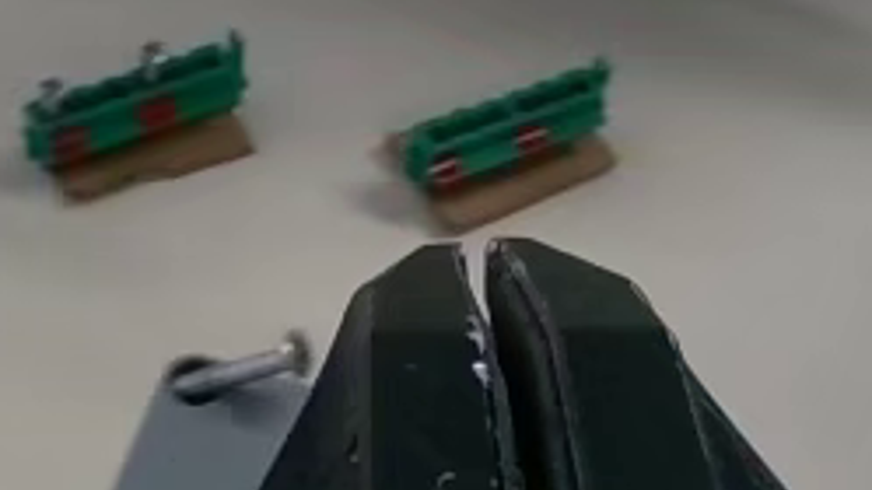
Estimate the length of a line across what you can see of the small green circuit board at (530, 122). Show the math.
Actual span: about 4.8 cm
Endpoints: (402, 168), (604, 96)
Apparent span = sqrt((604 - 402)^2 + (168 - 96)^2) = 214 px
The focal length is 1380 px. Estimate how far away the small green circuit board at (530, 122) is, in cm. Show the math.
Depth = focal length * actual span / apparent span = 1380 * 4.8 / 214 = 31.0 cm
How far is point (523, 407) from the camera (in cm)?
7.4
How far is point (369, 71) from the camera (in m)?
0.32
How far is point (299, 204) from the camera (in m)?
0.29
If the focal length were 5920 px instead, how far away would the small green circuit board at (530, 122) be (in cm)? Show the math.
Depth = focal length * actual span / apparent span = 5920 * 4.8 / 214 = 132.8 cm
